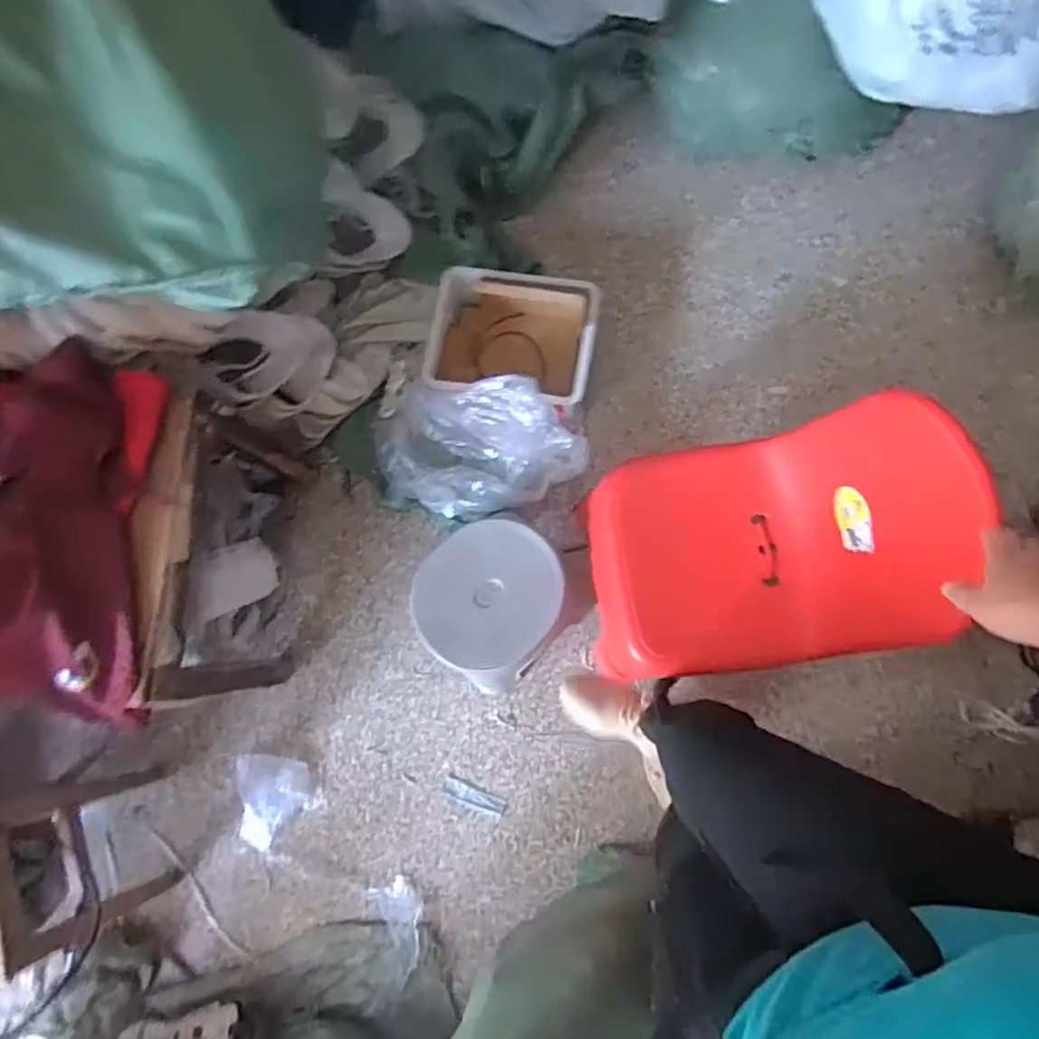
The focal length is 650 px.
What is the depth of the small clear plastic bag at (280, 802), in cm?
123.8
